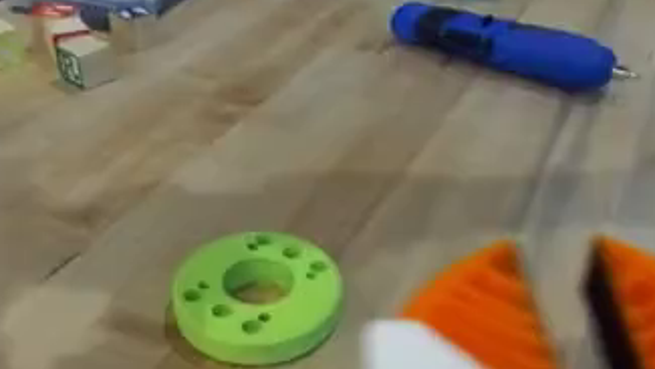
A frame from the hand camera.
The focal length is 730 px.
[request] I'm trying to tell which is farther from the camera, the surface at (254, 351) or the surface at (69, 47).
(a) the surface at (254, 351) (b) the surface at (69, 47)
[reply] (b)
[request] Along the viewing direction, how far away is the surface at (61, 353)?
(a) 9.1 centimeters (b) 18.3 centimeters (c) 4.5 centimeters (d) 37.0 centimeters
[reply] (d)
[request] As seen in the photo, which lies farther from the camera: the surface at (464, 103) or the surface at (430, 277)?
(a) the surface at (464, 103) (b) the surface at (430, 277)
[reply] (a)
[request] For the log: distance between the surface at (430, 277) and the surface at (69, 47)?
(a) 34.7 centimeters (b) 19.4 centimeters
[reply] (a)
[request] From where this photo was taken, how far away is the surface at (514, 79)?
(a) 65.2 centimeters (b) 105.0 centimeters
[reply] (a)
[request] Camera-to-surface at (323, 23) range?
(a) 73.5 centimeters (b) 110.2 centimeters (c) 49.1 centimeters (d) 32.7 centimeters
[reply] (a)
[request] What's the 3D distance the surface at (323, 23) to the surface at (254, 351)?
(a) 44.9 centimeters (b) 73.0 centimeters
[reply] (a)
